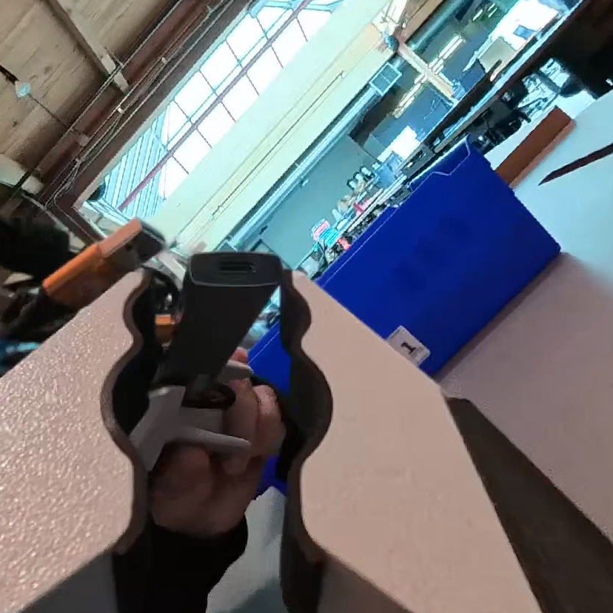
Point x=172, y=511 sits 10.9in from the camera.
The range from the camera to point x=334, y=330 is 4.3in.
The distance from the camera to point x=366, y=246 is 17.0in.
